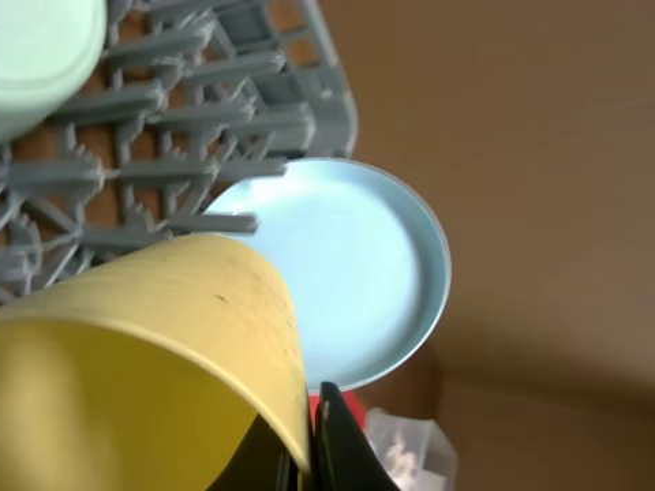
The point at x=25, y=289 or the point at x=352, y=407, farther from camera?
the point at x=352, y=407

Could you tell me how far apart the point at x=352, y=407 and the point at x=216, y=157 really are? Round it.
~46 centimeters

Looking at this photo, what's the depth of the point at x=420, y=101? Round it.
~50 centimeters

